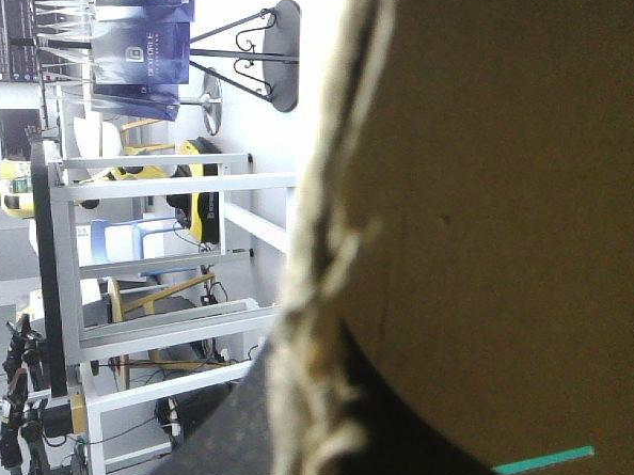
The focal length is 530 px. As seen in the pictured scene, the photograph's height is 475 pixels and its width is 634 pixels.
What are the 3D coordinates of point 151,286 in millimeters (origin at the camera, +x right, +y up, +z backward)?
(-1142, -337, -3639)

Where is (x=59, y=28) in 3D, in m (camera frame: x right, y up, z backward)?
(-0.926, 0.753, -1.866)

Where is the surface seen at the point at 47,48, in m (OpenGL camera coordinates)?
(-0.977, 0.687, -1.885)

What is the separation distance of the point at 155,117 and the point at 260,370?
88.50 inches

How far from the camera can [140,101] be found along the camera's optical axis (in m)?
2.11

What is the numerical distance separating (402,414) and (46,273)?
1.71 meters

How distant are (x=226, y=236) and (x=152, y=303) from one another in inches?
34.02

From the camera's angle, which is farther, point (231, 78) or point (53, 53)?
point (231, 78)

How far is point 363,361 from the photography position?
0.310ft

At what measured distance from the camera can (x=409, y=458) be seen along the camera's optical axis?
0.07 metres

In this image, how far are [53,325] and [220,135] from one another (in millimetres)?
1719

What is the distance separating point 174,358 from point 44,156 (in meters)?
1.82

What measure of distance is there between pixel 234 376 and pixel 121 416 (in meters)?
0.72

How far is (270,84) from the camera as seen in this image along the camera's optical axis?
2.23 metres

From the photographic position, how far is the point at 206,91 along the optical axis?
318.7 centimetres

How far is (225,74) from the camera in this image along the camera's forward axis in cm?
262.4

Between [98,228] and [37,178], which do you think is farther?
[98,228]

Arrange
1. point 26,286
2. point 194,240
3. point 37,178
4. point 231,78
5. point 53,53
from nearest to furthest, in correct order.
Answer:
point 37,178
point 53,53
point 231,78
point 194,240
point 26,286

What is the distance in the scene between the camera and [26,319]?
2.21 meters

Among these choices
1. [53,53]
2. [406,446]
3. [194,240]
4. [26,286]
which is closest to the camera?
[406,446]

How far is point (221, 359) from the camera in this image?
3241mm

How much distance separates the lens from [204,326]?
6.499 ft

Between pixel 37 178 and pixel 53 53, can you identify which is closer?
pixel 37 178
